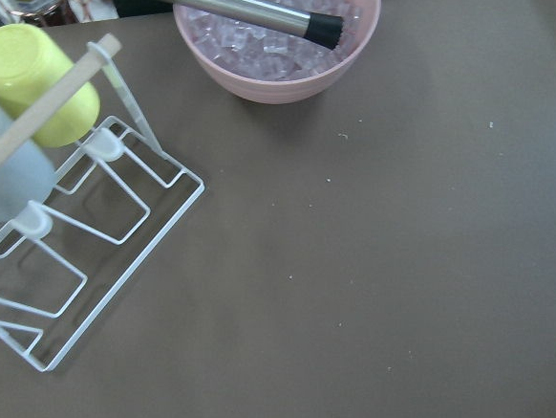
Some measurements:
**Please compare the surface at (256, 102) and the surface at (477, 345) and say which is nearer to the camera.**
surface at (477, 345)

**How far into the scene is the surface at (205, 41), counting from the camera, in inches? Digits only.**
17.8

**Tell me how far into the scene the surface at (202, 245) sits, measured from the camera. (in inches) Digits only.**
17.6

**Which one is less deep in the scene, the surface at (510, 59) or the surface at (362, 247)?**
surface at (362, 247)

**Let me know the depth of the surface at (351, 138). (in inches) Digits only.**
19.2

